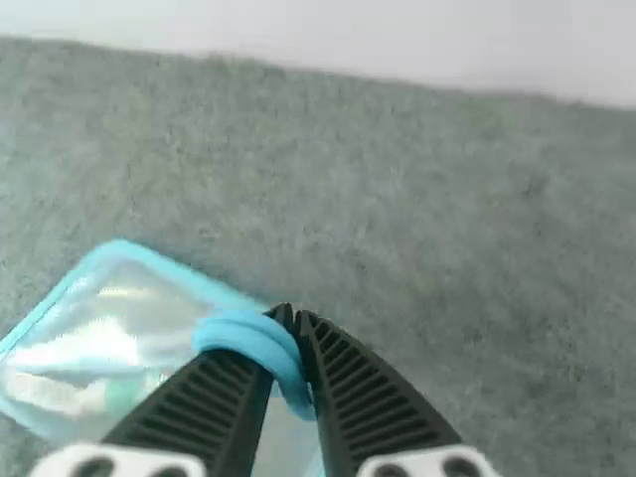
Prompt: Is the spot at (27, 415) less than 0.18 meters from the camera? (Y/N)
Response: N.

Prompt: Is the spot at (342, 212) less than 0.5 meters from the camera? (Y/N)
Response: Y.

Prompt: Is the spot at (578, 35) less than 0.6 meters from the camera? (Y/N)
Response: Y.

